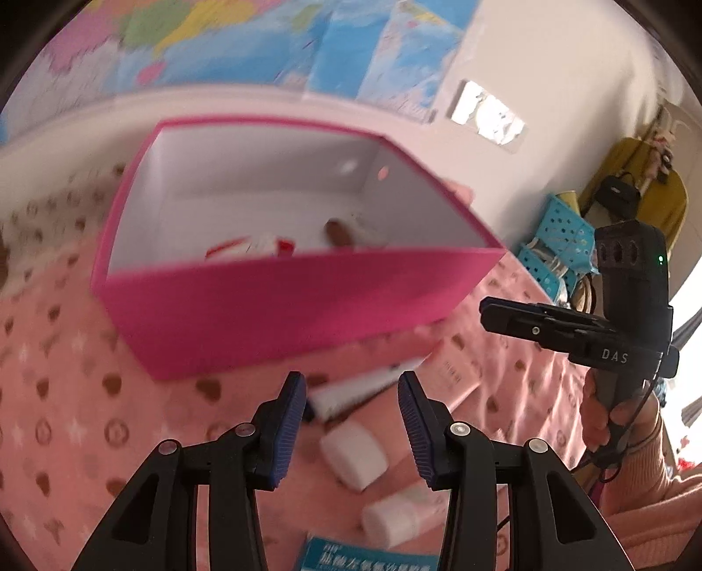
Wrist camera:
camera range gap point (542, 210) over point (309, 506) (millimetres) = 588
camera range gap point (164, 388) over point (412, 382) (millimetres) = 45
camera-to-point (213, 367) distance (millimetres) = 164
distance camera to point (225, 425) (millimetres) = 152
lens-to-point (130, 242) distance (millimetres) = 127
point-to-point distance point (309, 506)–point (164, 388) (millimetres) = 126
